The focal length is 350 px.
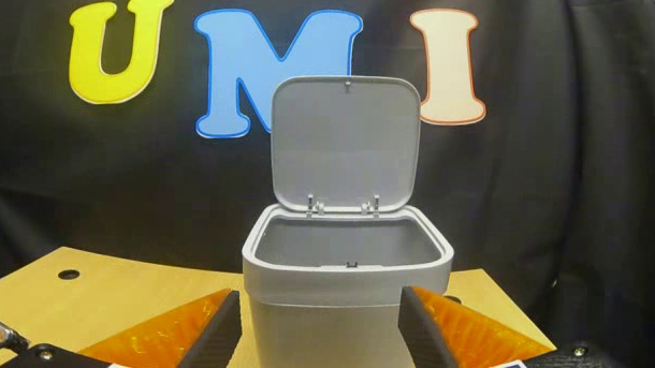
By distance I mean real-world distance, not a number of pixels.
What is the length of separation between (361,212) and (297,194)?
9.1 cm

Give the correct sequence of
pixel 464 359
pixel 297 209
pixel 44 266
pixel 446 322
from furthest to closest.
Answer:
pixel 44 266
pixel 297 209
pixel 446 322
pixel 464 359

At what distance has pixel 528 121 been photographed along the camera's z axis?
27.09 inches

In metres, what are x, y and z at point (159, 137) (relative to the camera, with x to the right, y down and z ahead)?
(-0.355, -0.104, 0.652)

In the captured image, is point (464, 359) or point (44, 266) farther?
point (44, 266)

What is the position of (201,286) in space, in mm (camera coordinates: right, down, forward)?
(-256, 246, 640)

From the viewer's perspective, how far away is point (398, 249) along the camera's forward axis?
477 mm

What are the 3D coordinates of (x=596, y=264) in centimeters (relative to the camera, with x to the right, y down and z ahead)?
(64.9, 24.5, 61.5)

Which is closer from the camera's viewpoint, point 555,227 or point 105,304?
point 105,304

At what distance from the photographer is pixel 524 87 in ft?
2.204

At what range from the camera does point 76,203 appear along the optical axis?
2.188 feet

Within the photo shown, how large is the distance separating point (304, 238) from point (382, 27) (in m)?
0.511

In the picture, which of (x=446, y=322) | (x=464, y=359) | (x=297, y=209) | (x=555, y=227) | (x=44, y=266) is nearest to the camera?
(x=464, y=359)

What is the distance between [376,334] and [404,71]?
572 millimetres

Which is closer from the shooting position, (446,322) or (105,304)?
(446,322)

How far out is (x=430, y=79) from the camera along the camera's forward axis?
2.186 ft

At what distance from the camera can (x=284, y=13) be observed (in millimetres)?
621

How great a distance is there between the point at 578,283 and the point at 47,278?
1.248 metres

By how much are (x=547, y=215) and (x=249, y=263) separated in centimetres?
75.8

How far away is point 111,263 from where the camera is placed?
26.23 inches

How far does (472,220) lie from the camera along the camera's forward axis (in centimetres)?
73.8

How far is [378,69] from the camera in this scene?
0.658 m

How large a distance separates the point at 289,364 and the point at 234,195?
446 mm
